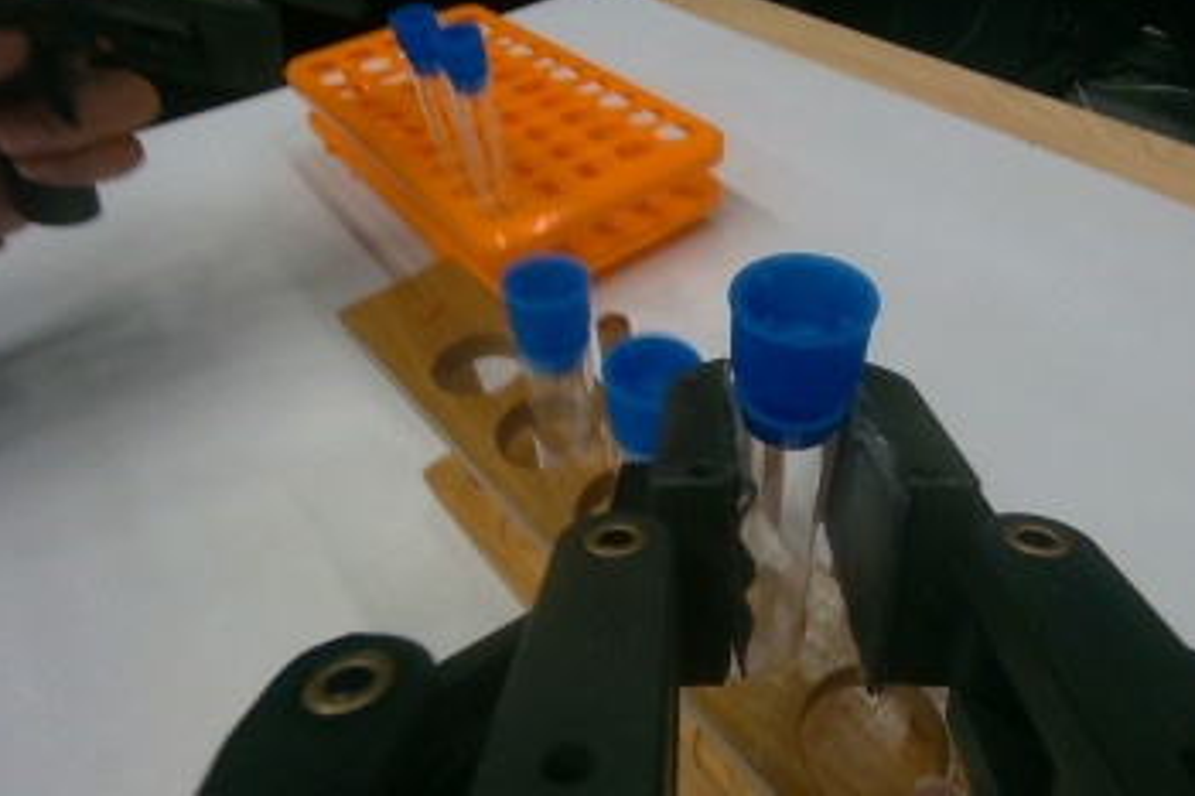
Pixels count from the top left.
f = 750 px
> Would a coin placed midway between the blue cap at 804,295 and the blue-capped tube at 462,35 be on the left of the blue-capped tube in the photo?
no
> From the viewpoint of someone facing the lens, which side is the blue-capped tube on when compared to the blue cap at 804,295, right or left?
right
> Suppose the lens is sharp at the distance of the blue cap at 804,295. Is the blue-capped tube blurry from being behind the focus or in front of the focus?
behind the focus
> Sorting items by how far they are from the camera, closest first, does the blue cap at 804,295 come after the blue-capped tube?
no
